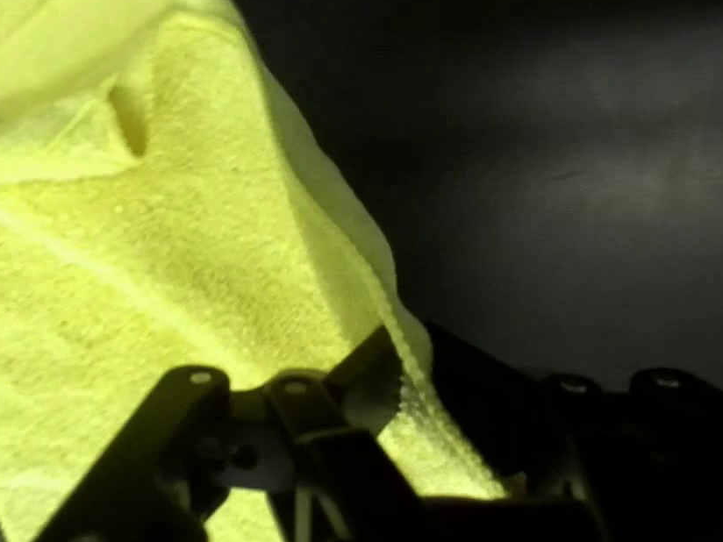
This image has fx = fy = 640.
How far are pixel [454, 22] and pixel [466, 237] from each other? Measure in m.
around 0.085m

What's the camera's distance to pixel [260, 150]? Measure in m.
around 0.239m

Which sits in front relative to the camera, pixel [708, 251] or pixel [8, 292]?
pixel [8, 292]

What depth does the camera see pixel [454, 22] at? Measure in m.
around 0.258m

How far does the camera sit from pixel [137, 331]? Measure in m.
around 0.248m

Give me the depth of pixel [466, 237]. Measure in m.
around 0.270m

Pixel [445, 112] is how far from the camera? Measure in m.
around 0.262m

